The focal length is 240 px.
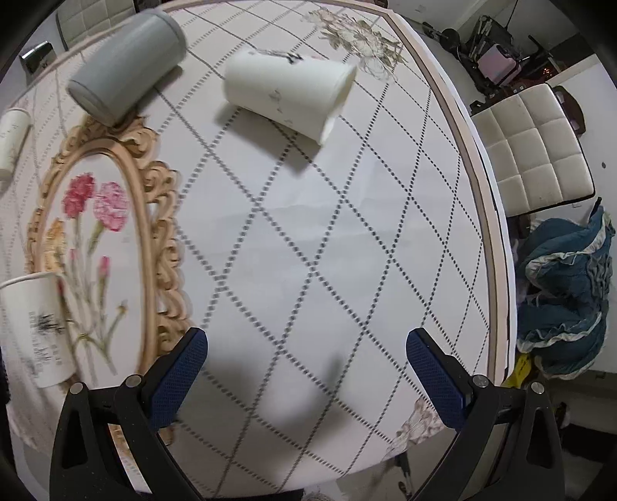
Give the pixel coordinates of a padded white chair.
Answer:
[536,154]

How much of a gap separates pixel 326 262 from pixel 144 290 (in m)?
0.143

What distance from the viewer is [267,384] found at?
162 mm

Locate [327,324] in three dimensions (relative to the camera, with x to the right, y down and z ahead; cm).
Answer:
(1.6, 4.9, 17.6)

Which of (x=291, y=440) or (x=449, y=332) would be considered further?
(x=449, y=332)

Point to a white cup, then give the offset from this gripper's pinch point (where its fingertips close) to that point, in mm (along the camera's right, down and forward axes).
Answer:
(289, 92), offset (-13, -148, -1)

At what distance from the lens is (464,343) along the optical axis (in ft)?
0.675

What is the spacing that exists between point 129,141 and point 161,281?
0.135 meters

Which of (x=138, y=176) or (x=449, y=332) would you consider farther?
(x=449, y=332)

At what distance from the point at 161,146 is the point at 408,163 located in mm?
228

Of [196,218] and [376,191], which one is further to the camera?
[376,191]

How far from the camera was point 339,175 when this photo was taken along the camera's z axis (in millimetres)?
187

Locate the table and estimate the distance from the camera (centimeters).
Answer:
(347, 239), 18.4 centimeters

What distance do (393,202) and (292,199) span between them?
89 millimetres

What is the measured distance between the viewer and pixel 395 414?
183 millimetres

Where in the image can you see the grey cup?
[127,61]

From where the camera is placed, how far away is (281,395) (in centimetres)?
16.4

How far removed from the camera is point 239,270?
16.5cm

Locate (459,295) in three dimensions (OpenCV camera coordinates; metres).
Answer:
(0.156, 0.036, 0.206)

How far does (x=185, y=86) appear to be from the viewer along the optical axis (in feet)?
0.534

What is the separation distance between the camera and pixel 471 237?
0.216 meters
